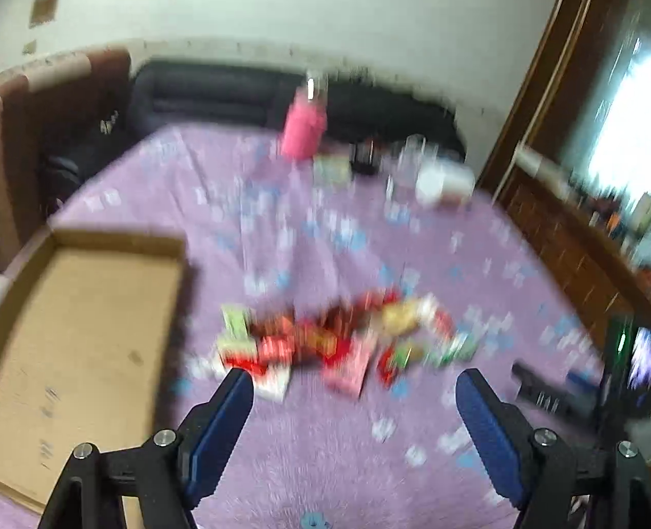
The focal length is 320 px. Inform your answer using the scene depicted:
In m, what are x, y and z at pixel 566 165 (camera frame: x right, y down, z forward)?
(1.231, -0.552, 1.233)

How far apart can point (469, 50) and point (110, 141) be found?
6.462ft

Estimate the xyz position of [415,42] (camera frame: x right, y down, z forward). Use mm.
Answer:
(463, -1260, 1401)

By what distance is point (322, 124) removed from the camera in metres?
0.618

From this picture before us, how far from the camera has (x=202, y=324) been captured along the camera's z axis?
0.294 meters

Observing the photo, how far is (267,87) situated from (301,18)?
0.480 m

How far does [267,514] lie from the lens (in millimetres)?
173

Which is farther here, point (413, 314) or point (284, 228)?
point (284, 228)

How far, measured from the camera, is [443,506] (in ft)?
0.639

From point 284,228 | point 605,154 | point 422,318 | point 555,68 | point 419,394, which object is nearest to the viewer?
point 419,394

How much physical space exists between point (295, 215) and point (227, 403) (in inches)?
16.27

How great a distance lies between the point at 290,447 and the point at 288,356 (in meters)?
0.081

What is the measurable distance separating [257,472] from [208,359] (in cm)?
11.2

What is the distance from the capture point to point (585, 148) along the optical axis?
112.6cm

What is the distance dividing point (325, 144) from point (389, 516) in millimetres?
746

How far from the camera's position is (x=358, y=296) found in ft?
1.241

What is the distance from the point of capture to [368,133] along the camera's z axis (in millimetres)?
1493

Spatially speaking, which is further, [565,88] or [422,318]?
[565,88]

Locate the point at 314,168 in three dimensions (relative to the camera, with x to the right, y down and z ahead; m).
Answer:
(-0.025, -0.202, 0.641)

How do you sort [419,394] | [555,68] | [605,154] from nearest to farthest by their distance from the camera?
1. [419,394]
2. [605,154]
3. [555,68]

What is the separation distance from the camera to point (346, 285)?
1.276 feet

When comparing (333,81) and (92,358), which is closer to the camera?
(92,358)

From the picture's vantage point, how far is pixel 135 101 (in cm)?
125.7
